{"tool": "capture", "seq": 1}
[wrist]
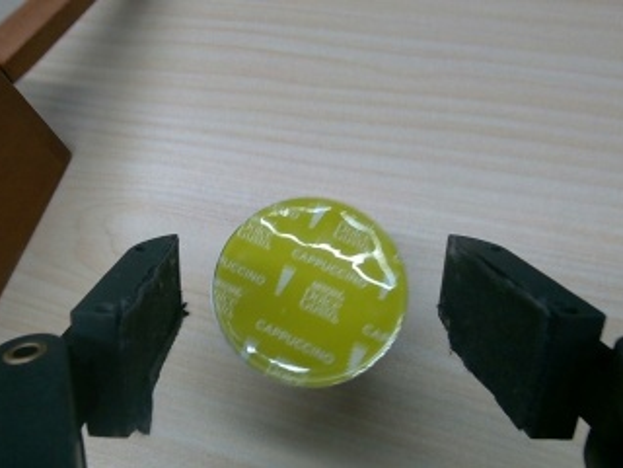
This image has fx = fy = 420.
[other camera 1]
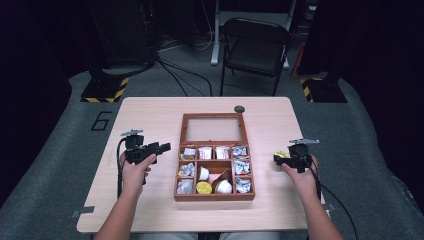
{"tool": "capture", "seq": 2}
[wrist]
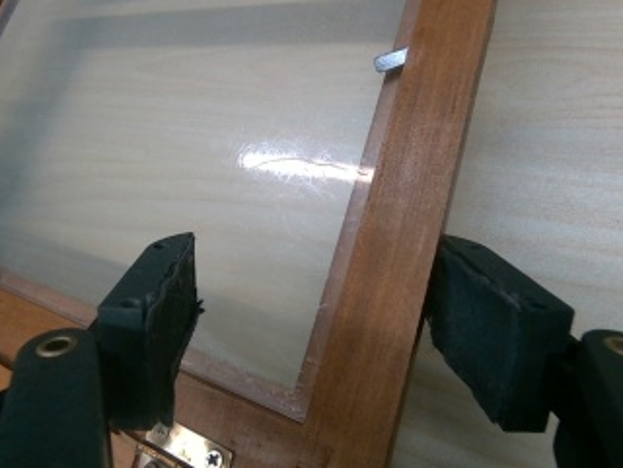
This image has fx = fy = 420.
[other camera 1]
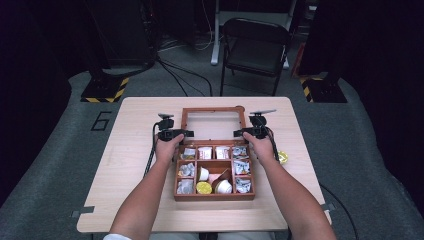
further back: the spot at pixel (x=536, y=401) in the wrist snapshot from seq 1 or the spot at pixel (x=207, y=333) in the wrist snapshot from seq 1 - the spot at pixel (x=207, y=333) in the wrist snapshot from seq 1
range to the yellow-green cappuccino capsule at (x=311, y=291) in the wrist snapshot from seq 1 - 0.112 m
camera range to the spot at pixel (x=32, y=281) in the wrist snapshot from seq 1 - 0.153 m
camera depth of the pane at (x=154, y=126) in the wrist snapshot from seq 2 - 0.204 m
